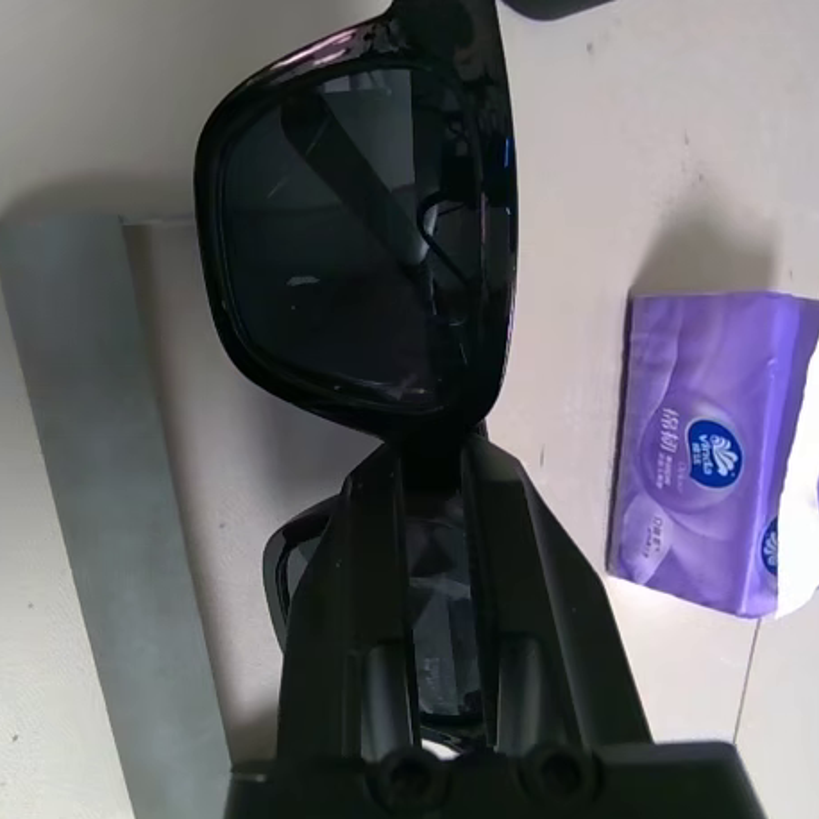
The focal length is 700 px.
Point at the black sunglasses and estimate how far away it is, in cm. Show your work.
Location: (358, 269)
Opposite edges: (195, 219), (517, 219)
Size in the image = 517 - 195 = 322 px
Real size ≈ 5.4 cm
Distance = focal length * real size / size in the image = 700 * 5.4 / 322 = 11.7 cm
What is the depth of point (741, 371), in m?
0.251
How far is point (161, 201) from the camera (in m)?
0.175
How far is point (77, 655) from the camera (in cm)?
17.5
